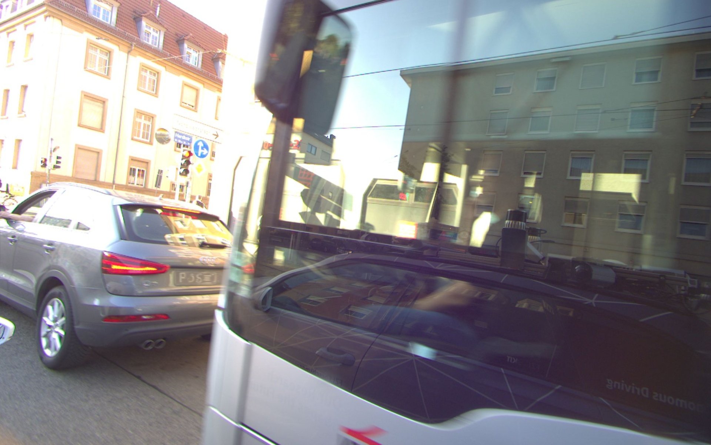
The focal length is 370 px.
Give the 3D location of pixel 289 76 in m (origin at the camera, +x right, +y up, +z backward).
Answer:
(-0.24, 0.54, -1.31)

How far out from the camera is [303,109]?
59.3 inches

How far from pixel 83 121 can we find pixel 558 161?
30.7 metres

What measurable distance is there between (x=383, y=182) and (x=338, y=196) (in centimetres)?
18

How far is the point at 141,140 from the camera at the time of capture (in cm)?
2755

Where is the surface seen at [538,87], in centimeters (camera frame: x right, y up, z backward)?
(52, 40, -105)

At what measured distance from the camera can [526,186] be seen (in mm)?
1016

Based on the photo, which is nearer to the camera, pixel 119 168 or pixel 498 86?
pixel 498 86

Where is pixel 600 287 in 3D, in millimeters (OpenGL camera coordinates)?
(1071, -232, -1607)

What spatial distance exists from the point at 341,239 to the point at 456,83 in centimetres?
70

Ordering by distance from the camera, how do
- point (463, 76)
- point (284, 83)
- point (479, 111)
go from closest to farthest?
point (463, 76) < point (479, 111) < point (284, 83)

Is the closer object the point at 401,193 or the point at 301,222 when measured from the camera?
the point at 401,193

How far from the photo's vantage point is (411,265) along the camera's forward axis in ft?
7.05

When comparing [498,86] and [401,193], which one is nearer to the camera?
[498,86]

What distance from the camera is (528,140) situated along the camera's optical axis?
1015mm

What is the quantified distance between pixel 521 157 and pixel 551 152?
0.28 feet

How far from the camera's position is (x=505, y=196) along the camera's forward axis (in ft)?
3.47

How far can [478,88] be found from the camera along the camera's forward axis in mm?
1133

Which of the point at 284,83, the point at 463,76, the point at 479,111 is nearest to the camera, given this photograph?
the point at 463,76

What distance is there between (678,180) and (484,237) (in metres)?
0.54

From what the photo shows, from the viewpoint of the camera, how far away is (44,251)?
10.8 feet

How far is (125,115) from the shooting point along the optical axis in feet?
85.9

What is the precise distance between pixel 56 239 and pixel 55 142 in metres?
25.9
